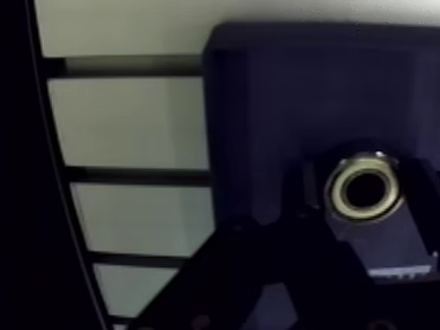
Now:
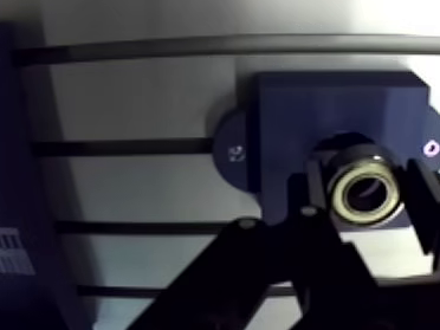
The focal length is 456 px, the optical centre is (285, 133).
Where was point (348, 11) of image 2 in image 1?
out of view
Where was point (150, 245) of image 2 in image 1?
out of view
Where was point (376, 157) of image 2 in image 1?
moved
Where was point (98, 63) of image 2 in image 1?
out of view
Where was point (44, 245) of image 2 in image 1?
out of view
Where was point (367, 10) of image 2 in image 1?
out of view
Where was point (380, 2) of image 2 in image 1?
out of view
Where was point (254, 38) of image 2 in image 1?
out of view
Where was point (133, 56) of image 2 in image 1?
out of view
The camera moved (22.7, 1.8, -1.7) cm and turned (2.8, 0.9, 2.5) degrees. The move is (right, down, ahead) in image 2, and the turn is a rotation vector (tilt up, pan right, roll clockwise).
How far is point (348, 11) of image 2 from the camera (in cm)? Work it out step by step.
Same point in image 1: out of view, so can't triangulate
Depth by eye ≈ 19.9 cm
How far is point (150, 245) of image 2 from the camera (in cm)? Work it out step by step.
Same point in image 1: out of view, so can't triangulate
Depth by eye ≈ 24.4 cm
